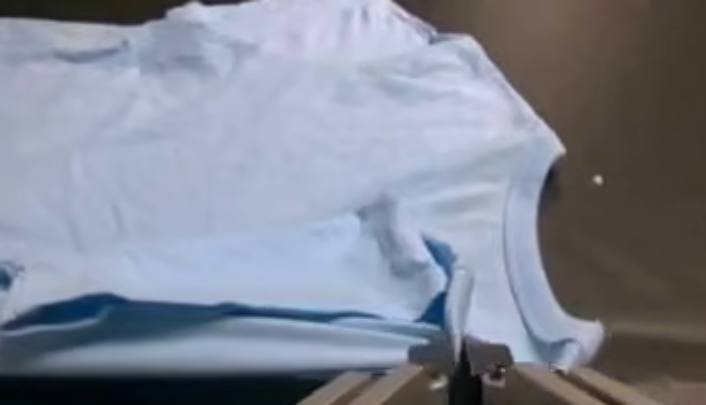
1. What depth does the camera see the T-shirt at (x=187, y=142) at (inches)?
Roughly 14 in.
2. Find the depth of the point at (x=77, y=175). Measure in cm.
Roughly 33 cm.
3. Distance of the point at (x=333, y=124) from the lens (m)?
Depth: 0.35 m.
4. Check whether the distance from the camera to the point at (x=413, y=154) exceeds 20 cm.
yes
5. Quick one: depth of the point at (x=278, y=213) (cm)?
Around 30 cm.
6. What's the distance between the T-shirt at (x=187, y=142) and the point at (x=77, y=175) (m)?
Around 0.05 m.
